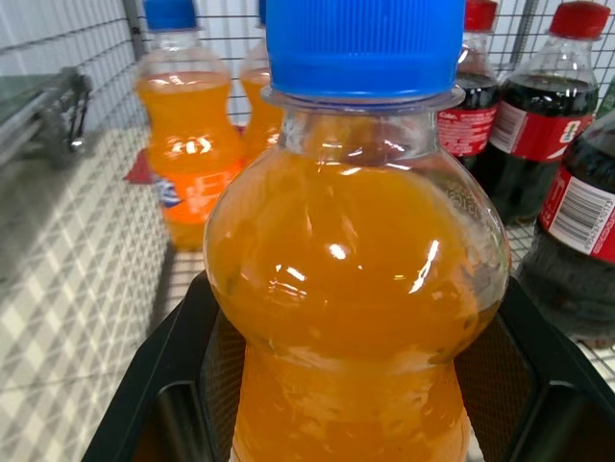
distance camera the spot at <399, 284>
It's about 6.0 centimeters away.

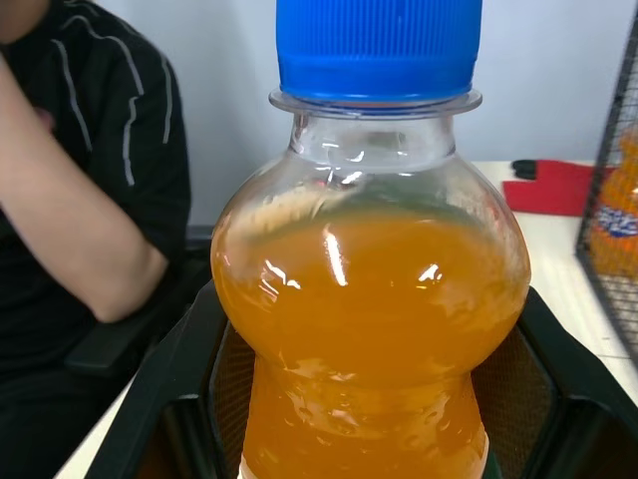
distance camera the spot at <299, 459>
It's about 7.8 centimeters away.

